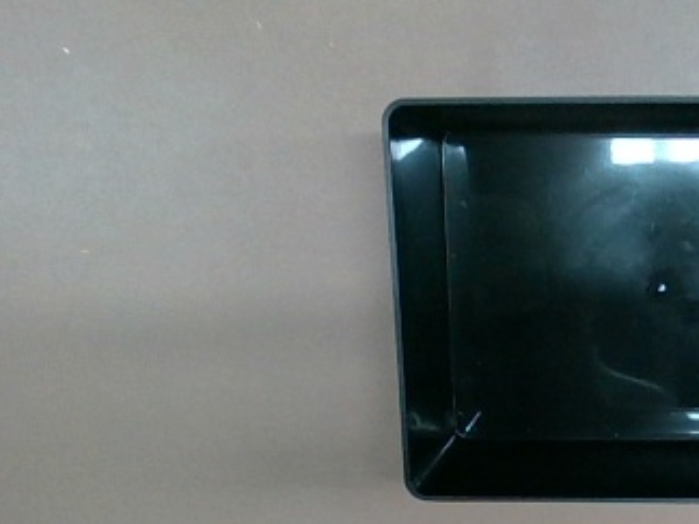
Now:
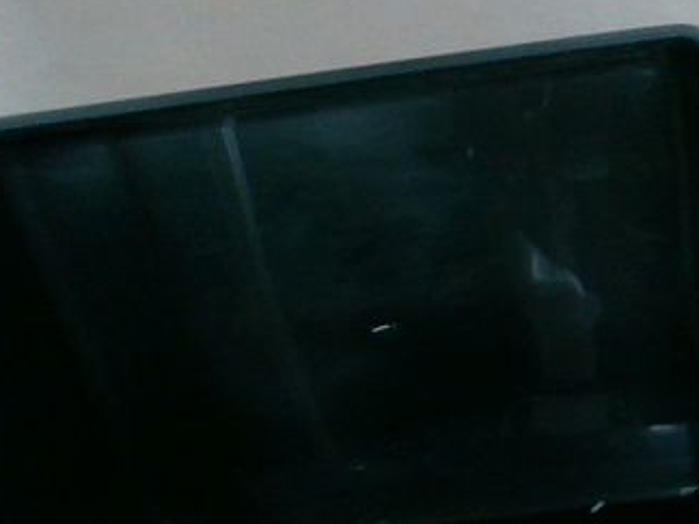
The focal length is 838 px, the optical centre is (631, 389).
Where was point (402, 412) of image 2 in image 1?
[652, 352]
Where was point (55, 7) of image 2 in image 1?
[504, 52]
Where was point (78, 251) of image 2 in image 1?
[465, 206]
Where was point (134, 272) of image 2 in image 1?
[497, 226]
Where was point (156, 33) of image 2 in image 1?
[561, 75]
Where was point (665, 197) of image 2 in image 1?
out of view
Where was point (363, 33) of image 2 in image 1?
[691, 93]
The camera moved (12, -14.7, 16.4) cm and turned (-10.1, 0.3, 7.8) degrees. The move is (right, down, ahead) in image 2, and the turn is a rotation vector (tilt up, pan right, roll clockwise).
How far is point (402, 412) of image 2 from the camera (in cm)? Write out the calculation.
Same point in image 1: (652, 352)
Lens distortion: small
With the camera's turn undone = (652, 352) rotated by (10.1, -0.3, -7.8) degrees = (632, 199)
Disparity in x = 632 − 402 = 230 px
Pixels from centre = 632 − 631 = 1 px
Depth = (focal length × move right − pixels from centre × move ahead) ÷ disparity = (838 × 12 − 1 × 16.4) ÷ 230 = (10056 − 16.4) ÷ 230 = 10039.6 ÷ 230 = 43.7 cm
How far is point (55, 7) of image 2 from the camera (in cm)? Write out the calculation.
Same point in image 1: (504, 52)
Lens distortion: too large to triangulate
Depth ≈ 35.1 cm
